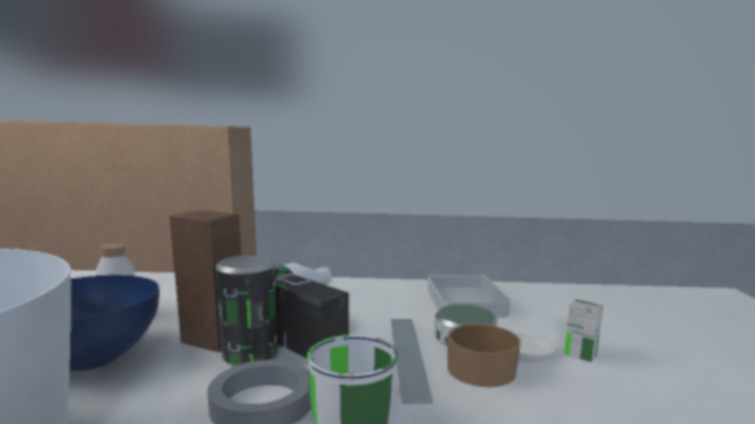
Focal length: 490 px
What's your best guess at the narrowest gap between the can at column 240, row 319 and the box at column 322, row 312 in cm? 1.0 cm.
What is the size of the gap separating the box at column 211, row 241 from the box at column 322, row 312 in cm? 1.8 cm.
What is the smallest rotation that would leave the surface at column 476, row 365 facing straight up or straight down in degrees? 87°.
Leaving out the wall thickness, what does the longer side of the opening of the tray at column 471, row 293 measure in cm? 13.6 cm.
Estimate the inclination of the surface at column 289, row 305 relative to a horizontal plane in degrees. 90°.
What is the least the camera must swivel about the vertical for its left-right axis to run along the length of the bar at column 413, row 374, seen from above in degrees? 88°.
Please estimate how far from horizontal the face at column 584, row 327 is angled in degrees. 90°.
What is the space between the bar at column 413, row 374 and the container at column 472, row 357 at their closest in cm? 2.8 cm.
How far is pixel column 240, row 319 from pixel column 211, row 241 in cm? 10.0 cm.
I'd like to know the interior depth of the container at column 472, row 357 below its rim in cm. 3.8 cm.
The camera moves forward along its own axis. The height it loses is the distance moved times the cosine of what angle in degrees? 80°.
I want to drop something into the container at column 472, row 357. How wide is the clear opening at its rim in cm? 7.8 cm.
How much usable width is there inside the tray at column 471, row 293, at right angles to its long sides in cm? 10.3 cm.
